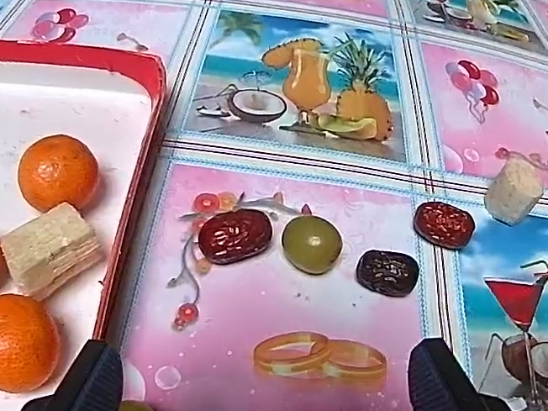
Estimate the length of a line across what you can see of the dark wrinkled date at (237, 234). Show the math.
True span ≈ 3.2 cm
Endpoints: (199, 247), (270, 223)
Apparent span = √((270 − 199)² + (247 − 223)²) = 75 px
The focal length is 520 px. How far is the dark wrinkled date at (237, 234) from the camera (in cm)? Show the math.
Distance = focal length × true span ÷ apparent span = 520 × 3.2 ÷ 75 = 22.2 cm
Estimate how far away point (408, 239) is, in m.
0.25
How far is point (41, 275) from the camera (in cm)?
18.3
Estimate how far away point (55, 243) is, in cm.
18.8
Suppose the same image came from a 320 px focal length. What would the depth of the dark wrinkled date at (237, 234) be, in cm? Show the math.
Distance = focal length × true span ÷ apparent span = 320 × 3.2 ÷ 75 = 13.7 cm
